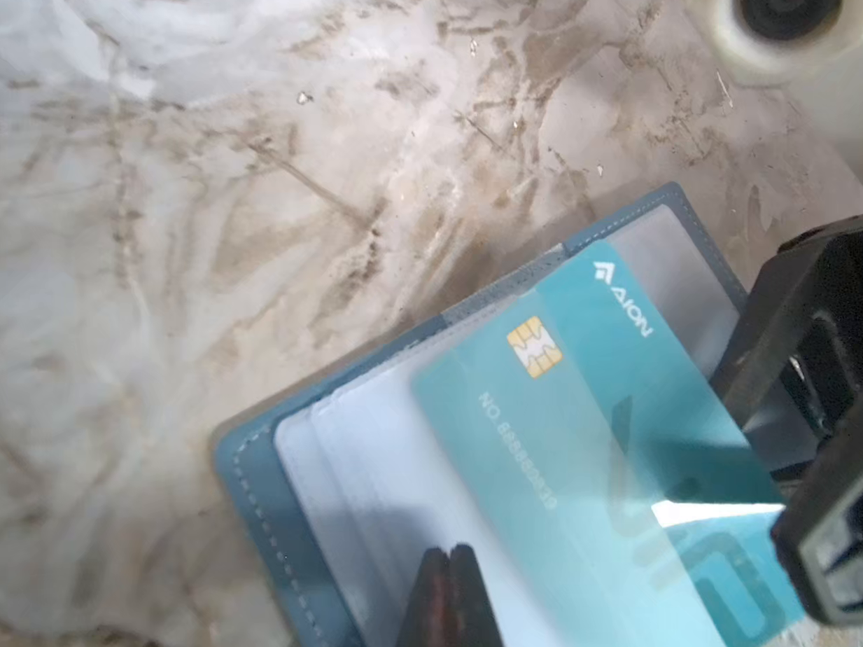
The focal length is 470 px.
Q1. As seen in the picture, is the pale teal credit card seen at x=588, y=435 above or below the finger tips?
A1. Above

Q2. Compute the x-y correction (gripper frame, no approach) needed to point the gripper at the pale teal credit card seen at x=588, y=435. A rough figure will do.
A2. Right: 3 centimetres, up: 2 centimetres

